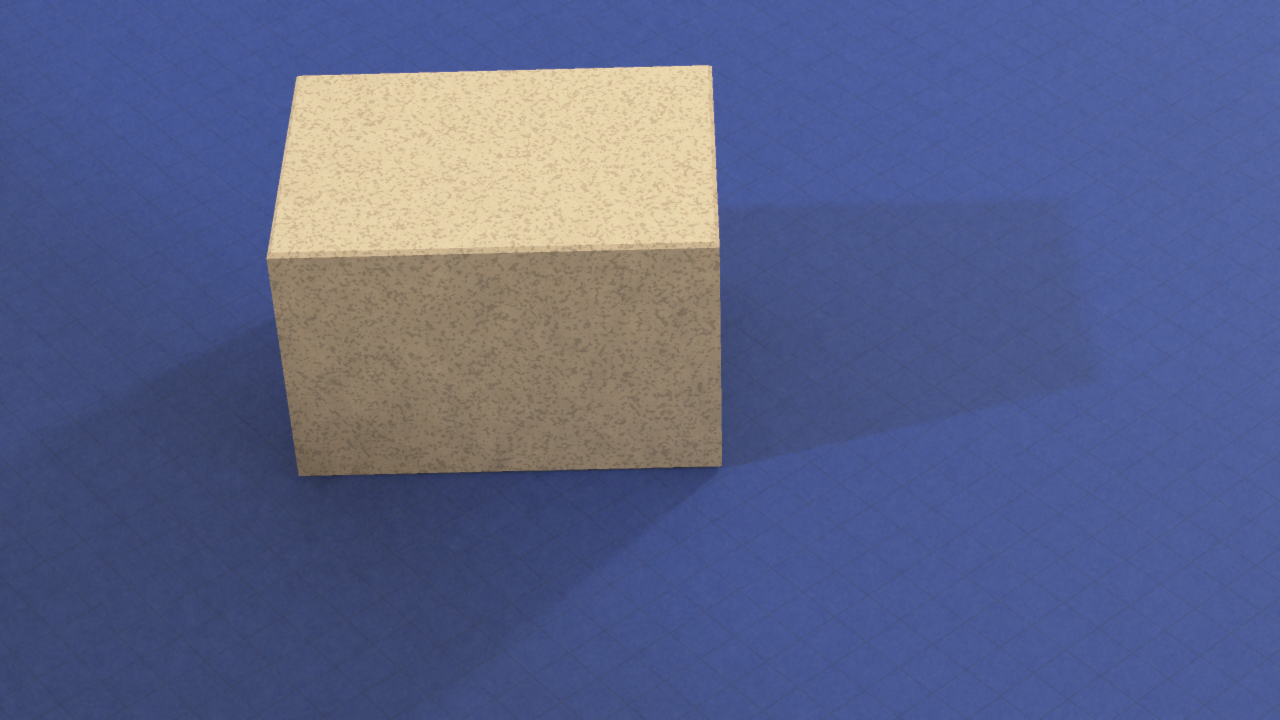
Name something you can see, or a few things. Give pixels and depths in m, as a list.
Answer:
- box [500,271]: 0.502 m

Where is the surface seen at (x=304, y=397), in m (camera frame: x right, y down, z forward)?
(-0.065, 0.007, 0.522)

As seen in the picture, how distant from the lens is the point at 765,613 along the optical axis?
504 millimetres

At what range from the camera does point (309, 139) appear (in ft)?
1.73

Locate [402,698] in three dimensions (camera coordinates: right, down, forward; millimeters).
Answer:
(-43, 61, 490)

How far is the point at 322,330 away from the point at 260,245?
0.291 feet

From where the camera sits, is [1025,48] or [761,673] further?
[1025,48]

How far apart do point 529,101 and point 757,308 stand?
7.2cm

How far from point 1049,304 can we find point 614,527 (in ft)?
0.37

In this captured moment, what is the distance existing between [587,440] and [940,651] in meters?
0.08

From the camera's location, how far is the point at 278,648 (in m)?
0.50

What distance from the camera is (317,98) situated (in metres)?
0.54

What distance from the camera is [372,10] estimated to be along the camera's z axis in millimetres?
666

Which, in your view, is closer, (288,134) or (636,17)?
(288,134)

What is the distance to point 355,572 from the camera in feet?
1.69

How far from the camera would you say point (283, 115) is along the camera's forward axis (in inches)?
24.89

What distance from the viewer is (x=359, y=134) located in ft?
1.73

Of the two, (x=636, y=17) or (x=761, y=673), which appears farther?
(x=636, y=17)
